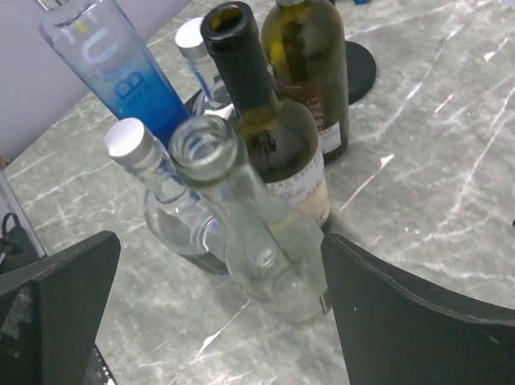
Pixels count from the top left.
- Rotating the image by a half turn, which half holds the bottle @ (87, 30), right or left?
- Right.
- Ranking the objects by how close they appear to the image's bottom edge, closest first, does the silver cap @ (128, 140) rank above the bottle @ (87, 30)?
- Yes.
